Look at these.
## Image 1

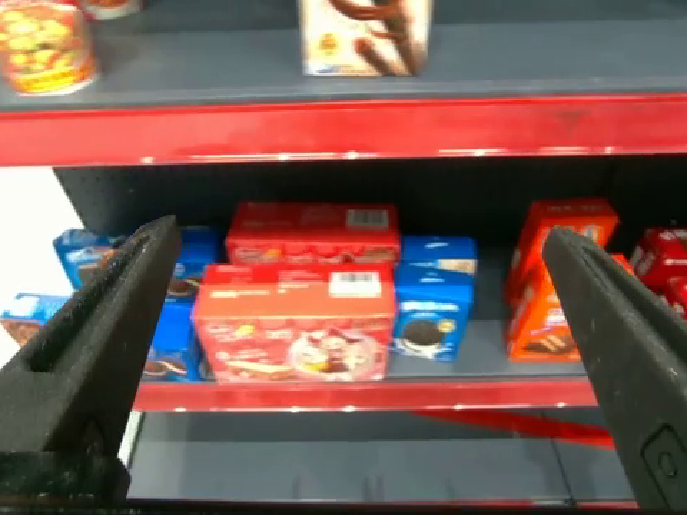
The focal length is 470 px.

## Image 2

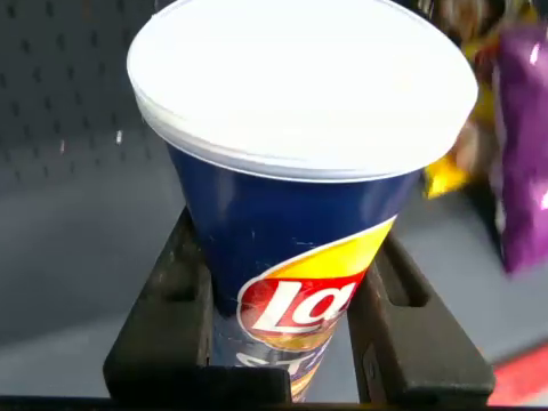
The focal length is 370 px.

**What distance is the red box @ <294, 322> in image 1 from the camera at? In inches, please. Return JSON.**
{"estimate_in": 20.7}

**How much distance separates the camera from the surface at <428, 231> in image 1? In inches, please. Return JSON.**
{"estimate_in": 32.3}

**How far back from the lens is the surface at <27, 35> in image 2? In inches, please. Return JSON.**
{"estimate_in": 9.9}

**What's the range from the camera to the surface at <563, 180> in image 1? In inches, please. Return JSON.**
{"estimate_in": 29.9}

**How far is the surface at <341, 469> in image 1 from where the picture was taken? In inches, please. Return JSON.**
{"estimate_in": 36.4}

